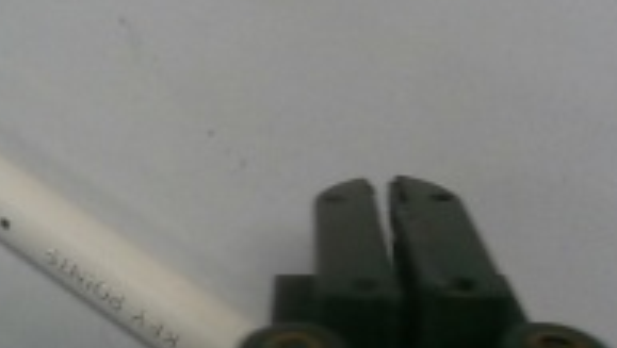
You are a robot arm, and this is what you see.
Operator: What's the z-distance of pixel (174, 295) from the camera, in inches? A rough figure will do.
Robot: 5
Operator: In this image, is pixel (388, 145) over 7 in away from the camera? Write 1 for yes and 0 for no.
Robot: 0
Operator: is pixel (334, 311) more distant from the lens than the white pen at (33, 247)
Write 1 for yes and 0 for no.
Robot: 0
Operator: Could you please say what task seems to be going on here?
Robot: Possibly picking up the white object.
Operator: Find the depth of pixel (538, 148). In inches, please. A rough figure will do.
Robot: 5
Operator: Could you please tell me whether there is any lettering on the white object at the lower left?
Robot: Yes, there is.
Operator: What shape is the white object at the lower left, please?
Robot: Long and rod-like.
